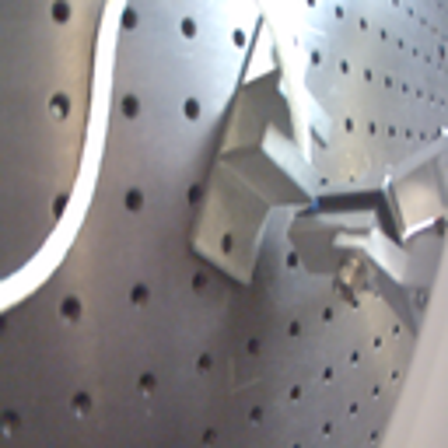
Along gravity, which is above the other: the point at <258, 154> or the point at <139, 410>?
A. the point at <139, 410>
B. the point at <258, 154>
B. the point at <258, 154>
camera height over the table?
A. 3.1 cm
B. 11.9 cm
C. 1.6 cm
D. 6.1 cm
B. 11.9 cm
